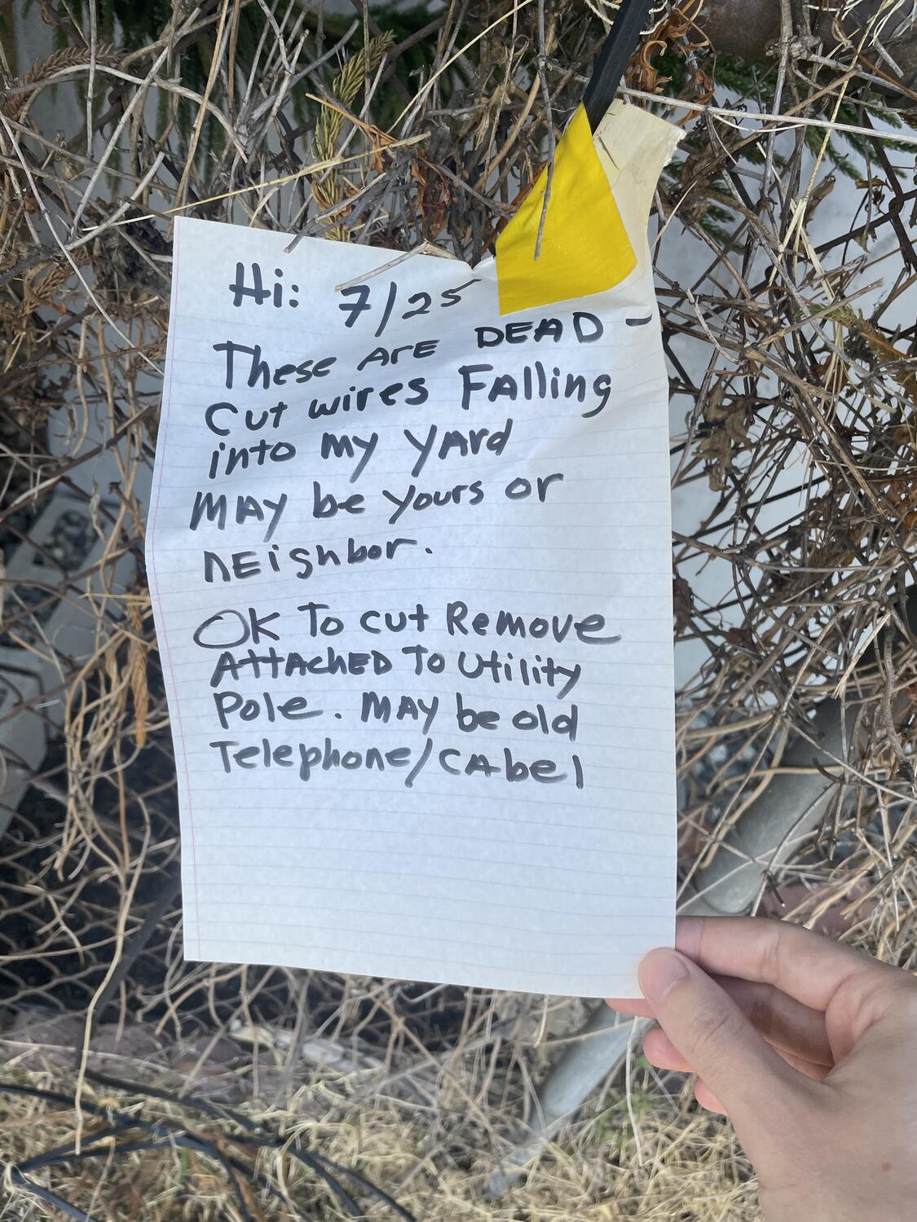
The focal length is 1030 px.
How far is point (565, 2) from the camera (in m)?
0.262
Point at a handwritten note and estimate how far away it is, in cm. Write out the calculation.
Pixel: (416, 616)
Edges: (354, 249), (471, 982)
Span in pixels = sqrt((471 - 354)^2 + (982 - 249)^2) = 742 px
Real span ≈ 20.5 cm
Distance = focal length * real span / span in pixels = 1030 * 20.5 / 742 = 28.5 cm
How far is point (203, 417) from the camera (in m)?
0.283
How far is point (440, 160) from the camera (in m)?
0.281
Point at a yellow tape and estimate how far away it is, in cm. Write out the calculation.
Pixel: (565, 234)
Edges: (533, 307), (584, 112)
Span in pixels = sqrt((584 - 533)^2 + (307 - 112)^2) = 202 px
Real span ≈ 5.1 cm
Distance = focal length * real span / span in pixels = 1030 * 5.1 / 202 = 26.0 cm
